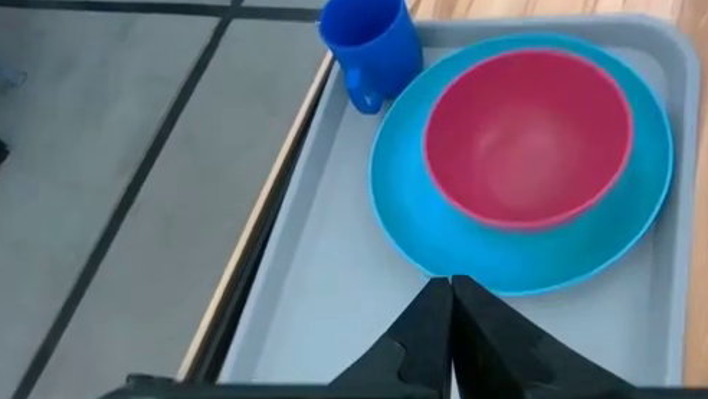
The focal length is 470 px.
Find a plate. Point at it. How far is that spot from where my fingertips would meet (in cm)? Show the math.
Where the fingertips would meet: pixel (453, 298), depth ≈ 11.0 cm
Plate: pixel (520, 262), depth ≈ 38.8 cm
Forward = object depth − fingertip depth = 38.8 − 11.0 = 27.8 cm
Right of the fingertips ≈ 8.1 cm
Down from the fingertips ≈ 1.9 cm
Total distance = √(forward² + right² + down²) = √(27.8² + 8.1² + 1.9²) = 29.0 cm
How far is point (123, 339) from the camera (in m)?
1.62
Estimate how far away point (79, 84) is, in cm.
235.7
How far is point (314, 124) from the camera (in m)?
0.51
